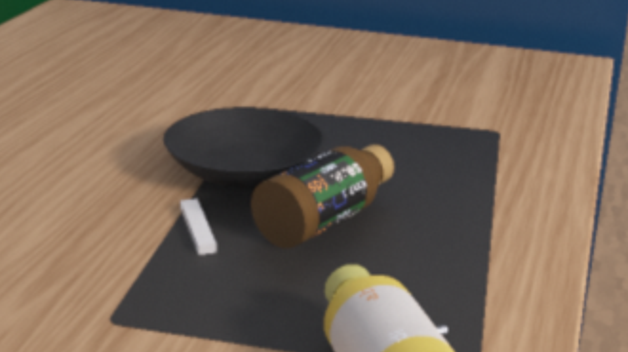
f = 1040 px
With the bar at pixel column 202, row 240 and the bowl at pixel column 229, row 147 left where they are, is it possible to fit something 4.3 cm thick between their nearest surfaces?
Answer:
No.
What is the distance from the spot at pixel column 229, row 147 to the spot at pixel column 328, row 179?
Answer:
Approximately 16.8 cm.
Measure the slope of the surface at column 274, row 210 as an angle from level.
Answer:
Approximately 90°.
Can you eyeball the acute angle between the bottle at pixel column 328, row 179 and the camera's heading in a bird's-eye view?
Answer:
Approximately 39°.
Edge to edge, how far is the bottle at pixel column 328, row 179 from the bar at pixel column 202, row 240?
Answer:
Approximately 3.3 cm.
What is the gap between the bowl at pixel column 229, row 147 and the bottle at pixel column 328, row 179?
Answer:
Approximately 1.2 cm.
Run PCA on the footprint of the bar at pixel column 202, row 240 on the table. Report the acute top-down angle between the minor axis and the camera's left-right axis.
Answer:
Approximately 18°.
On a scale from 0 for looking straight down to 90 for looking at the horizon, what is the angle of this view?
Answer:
Approximately 64°.
